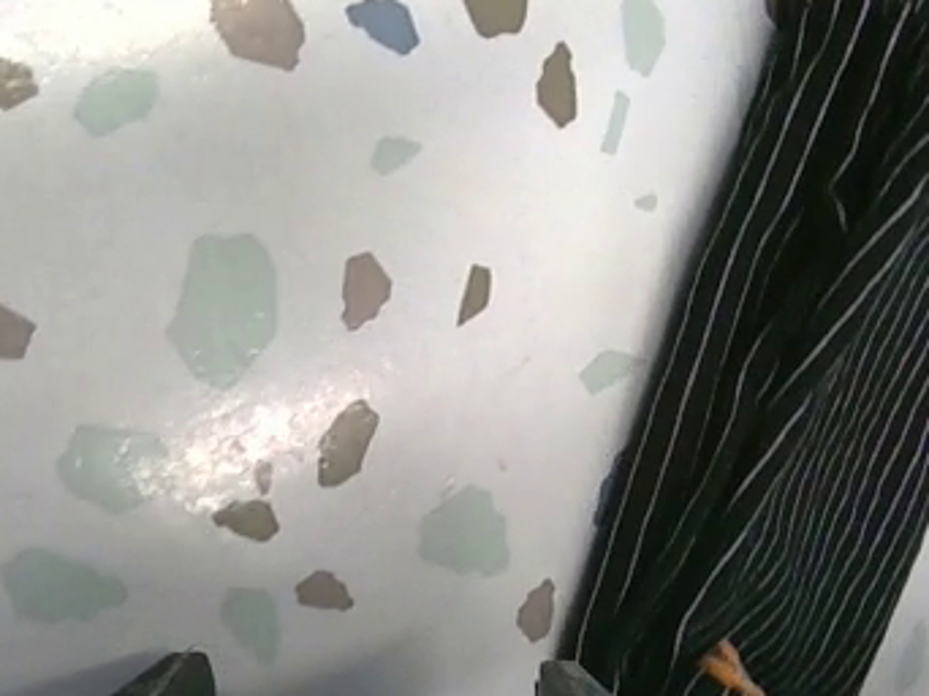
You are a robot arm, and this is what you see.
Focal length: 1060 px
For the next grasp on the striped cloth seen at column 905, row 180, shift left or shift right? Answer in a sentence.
To grasp the striped cloth seen at column 905, row 180, the jaws have to slide right.
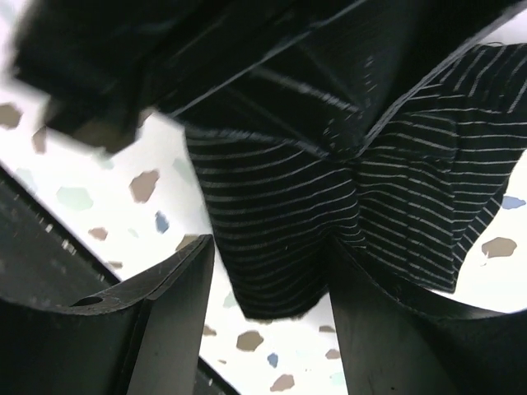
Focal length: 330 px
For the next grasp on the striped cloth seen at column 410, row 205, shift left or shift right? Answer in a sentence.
To grasp the striped cloth seen at column 410, row 205, the jaws have to slide right.
